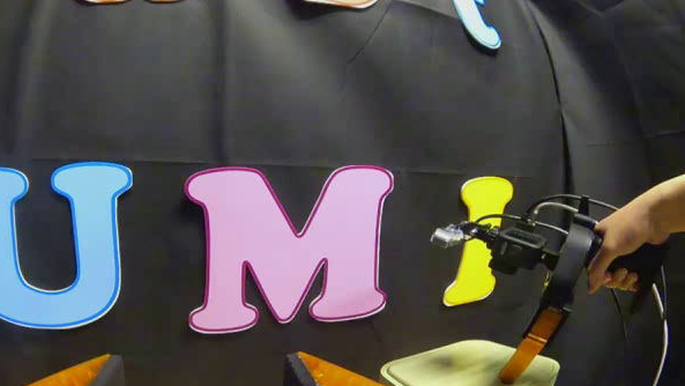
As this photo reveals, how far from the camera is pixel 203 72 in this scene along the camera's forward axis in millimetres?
507

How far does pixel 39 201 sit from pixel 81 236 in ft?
0.307

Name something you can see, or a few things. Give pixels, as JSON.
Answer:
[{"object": "bin", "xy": [453, 381]}]

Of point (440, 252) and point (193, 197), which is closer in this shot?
point (193, 197)

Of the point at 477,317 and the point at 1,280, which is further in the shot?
the point at 477,317

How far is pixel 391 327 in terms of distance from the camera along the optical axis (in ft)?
2.265

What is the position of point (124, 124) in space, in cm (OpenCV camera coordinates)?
(-31.5, -12.0, 46.7)

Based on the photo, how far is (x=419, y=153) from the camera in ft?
2.213

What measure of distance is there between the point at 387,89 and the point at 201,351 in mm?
612

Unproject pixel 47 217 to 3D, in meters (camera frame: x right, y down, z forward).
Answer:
(-0.434, 0.044, 0.425)

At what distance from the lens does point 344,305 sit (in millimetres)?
637

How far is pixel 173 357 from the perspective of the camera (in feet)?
1.729

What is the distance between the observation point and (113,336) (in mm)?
483

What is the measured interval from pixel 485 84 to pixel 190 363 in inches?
33.10

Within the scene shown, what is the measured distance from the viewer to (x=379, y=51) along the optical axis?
633mm

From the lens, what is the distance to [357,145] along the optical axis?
0.623 metres

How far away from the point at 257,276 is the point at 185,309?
13.1 cm
